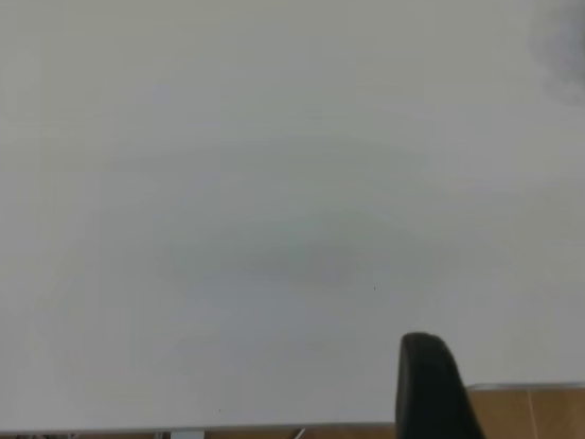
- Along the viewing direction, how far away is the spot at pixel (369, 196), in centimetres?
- 49.0 centimetres
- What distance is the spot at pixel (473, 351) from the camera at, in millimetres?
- 439 millimetres
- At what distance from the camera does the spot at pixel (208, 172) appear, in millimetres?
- 499 millimetres
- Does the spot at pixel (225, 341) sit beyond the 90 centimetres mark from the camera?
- nope
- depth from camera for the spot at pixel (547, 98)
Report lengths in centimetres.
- 52.6 centimetres
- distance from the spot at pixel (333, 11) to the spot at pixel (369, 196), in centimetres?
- 18.1 centimetres
